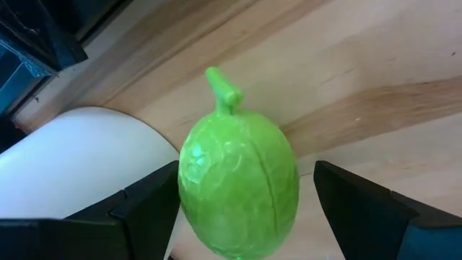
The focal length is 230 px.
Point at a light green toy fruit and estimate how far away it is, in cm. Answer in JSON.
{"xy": [238, 189], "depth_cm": 8.0}
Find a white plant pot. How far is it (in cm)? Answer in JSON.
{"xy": [79, 170], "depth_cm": 9.6}
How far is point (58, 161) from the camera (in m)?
0.10
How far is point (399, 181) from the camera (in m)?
0.10
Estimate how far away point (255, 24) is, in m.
0.08
